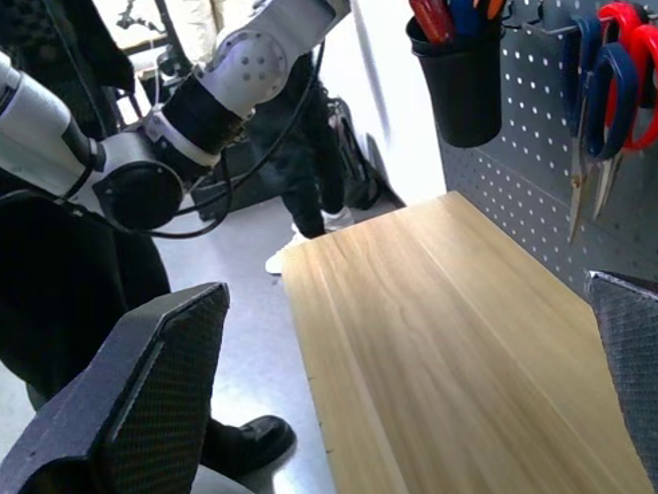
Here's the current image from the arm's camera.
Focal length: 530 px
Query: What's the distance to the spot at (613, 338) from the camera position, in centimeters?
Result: approximately 9.2 cm
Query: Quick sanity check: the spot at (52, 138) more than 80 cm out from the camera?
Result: nope
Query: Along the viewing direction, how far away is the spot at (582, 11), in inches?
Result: approximately 15.2 in
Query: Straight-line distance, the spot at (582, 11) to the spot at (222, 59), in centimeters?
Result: approximately 27.1 cm
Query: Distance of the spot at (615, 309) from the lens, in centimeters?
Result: approximately 9.0 cm
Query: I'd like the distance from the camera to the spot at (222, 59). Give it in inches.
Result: approximately 15.8 in
